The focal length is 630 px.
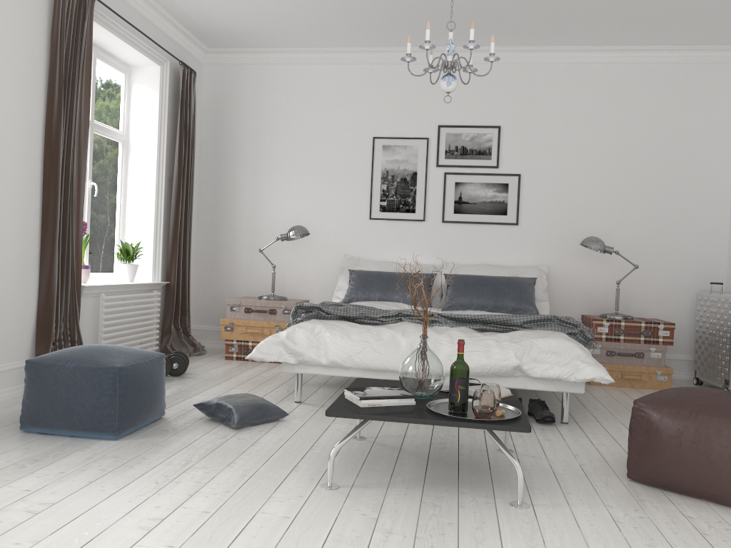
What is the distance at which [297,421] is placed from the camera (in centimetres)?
362

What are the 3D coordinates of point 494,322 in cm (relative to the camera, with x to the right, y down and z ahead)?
(86, 33, 423)

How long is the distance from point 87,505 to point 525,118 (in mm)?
5068

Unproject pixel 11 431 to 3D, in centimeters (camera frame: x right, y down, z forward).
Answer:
(-177, 79, 317)

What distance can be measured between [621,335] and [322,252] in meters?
2.86

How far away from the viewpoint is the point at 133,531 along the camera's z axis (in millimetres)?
2079

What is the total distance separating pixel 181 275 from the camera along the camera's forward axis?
592 centimetres

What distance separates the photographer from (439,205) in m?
6.14

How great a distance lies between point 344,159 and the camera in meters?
6.27

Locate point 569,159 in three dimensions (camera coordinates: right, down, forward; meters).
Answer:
(1.92, -1.08, 5.96)

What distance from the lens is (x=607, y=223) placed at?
233 inches

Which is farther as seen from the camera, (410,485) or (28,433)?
(28,433)

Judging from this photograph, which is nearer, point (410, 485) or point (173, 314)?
point (410, 485)

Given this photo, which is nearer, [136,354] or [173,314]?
[136,354]

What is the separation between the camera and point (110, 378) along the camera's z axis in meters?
3.07

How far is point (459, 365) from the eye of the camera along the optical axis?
103 inches

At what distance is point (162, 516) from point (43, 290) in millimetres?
2453

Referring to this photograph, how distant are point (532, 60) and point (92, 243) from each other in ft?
14.1

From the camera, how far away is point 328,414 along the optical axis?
255cm

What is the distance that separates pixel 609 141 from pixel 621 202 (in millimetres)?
578

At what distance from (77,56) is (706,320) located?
5295 mm

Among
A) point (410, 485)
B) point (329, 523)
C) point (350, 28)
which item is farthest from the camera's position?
point (350, 28)

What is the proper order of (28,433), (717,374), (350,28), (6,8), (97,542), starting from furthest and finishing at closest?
1. (350,28)
2. (717,374)
3. (6,8)
4. (28,433)
5. (97,542)
